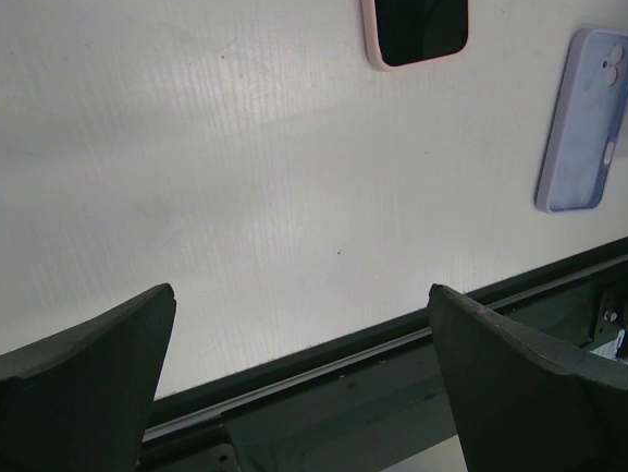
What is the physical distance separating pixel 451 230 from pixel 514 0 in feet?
0.560

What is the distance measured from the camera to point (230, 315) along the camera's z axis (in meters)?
0.292

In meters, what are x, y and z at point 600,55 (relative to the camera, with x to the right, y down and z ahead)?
(0.236, -0.149, 0.356)

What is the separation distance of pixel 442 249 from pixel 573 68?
17.6 centimetres

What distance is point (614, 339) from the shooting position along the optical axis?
504mm

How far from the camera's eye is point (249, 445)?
1.087ft

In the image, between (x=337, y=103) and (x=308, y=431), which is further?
(x=308, y=431)

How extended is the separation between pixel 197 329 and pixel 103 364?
0.195m

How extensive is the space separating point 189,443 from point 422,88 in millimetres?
304

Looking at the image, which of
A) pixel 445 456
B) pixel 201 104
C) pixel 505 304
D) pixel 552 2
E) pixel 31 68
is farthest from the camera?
pixel 445 456

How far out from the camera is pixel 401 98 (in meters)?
0.292

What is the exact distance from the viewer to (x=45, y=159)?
217 millimetres

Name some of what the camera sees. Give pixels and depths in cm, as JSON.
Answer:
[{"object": "pink case", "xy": [417, 20], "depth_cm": 26.7}, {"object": "black rail", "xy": [390, 352], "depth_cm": 36.8}]

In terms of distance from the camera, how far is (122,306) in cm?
11.7

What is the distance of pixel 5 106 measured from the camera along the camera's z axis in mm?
204

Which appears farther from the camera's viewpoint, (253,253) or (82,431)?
(253,253)

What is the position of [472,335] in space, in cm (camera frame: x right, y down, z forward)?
(4.1, 2.6, 11.0)

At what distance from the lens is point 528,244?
0.397 meters
